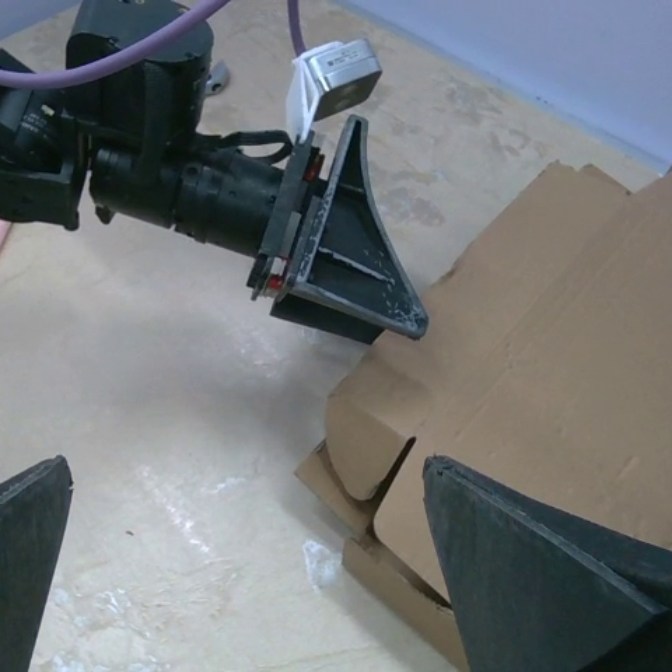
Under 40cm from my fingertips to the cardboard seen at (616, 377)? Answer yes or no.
yes
